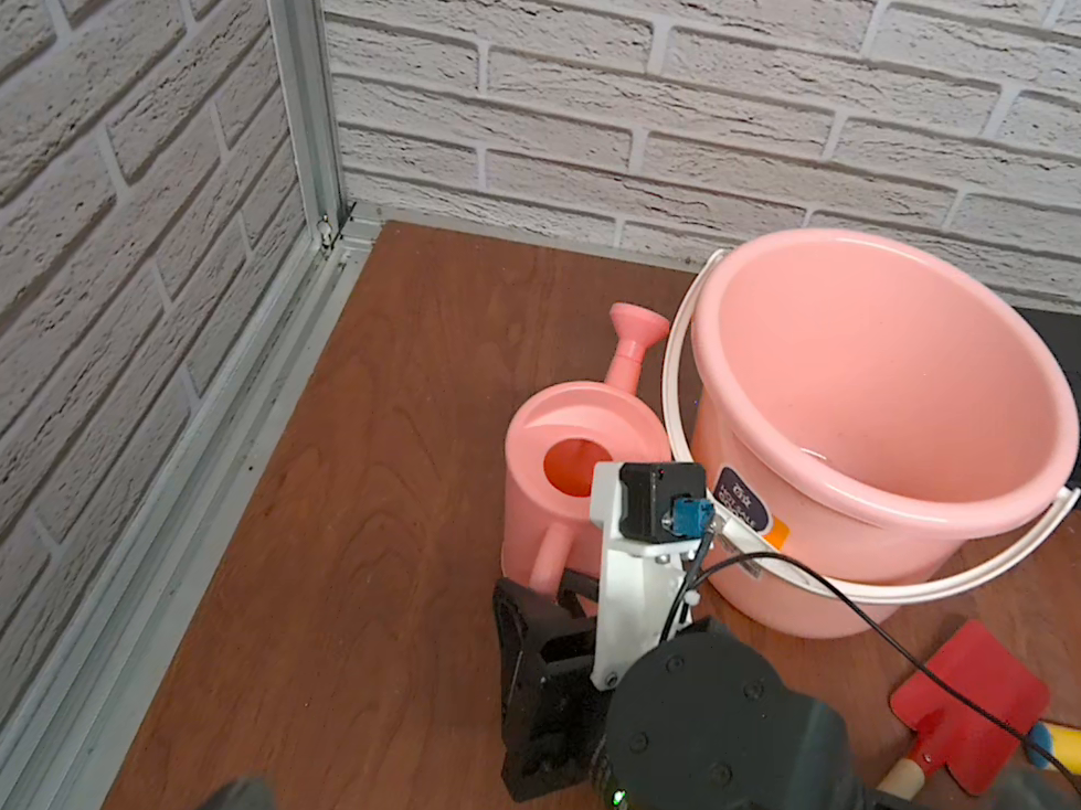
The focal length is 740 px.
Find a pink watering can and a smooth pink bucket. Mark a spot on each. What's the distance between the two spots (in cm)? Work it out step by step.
Pink watering can: at (581, 425), depth ≈ 44.0 cm
Smooth pink bucket: at (890, 416), depth ≈ 52.9 cm
Difference across the image ≈ 21.4 cm
Depth difference = 52.9 − 44.0 = 8.9 cm
Total distance = √(difference across the image² + depth difference²) = √(21.4² + 8.9²) = 23.2 cm
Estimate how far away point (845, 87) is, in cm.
64.9
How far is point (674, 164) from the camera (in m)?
0.72
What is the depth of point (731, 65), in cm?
64.6
